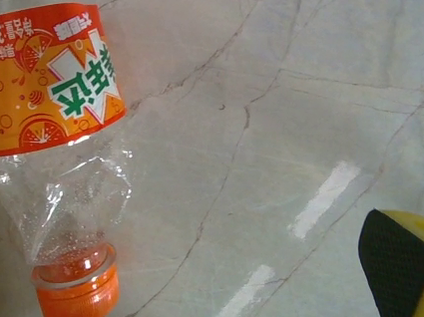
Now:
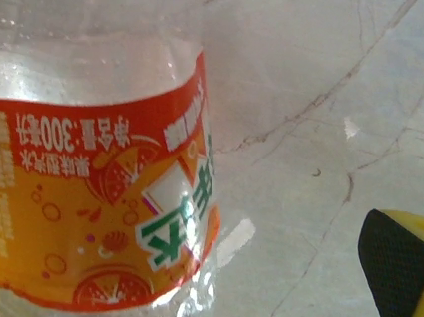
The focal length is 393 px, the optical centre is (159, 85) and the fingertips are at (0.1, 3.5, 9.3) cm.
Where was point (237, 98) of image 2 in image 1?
[160, 55]
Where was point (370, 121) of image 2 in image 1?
[255, 66]
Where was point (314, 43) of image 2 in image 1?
[209, 14]
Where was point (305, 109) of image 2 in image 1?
[208, 60]
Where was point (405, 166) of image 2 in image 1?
[284, 98]
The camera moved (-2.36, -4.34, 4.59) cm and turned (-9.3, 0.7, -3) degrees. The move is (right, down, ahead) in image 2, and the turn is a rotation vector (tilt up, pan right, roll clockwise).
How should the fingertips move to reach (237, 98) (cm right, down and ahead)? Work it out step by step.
Same point in image 1: (160, 55)
Lens distortion: small
Without the rotation = (160, 55) rotated by (9.3, -0.7, 3) degrees = (158, -11)
Shift in y = -11 - 98 = -109 px
Pixels from centre = -11 - 85 = -96 px
Depth = (focal length * move down - pixels from centre * move ahead) / shift = (393 * (-4.34) - (-96) * 4.59) / (-109) = (-1705.62 - (-440.64)) / (-109) = -1264.98 / (-109) = 11.6 cm
Right of the camera = (x - centre x) * depth / focal length = (237 - 159) * 11.6 / 393 = 2.3 cm
Down from the camera = (y - centre y) * depth / focal length = (98 - 85) * 11.6 / 393 = 0.4 cm
Offset = (right, down, depth) - fingertips = (2.3, 0.4, 11.6) - (0.1, 3.5, 9.3) = (2.2, -3.1, 2.3) cm
Would closing now pinch that exact spot? no
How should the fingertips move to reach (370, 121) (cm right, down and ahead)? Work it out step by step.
Same point in image 1: (255, 66)
Lens distortion: small
Without the rotation = (255, 66) rotated by (9.3, -0.7, 3) degrees = (254, 6)
Shift in x = 254 - 370 = -116 px
Pixels from centre = 254 - 159 = 95 px
Depth = (focal length * move right - pixels from centre * move ahead) / shift = (393 * (-2.36) - 95 * 4.59) / (-116) = (-927.48 - 436.05) / (-116) = -1363.53 / (-116) = 11.8 cm
Right of the camera = (x - centre x) * depth / focal length = (370 - 159) * 11.8 / 393 = 6.3 cm
Down from the camera = (y - centre y) * depth / focal length = (121 - 85) * 11.8 / 393 = 1.1 cm
Offset = (right, down, depth) - fingertips = (6.3, 1.1, 11.8) - (0.1, 3.5, 9.3) = (6.2, -2.4, 2.5) cm
Would closing now pinch that exact spot? no
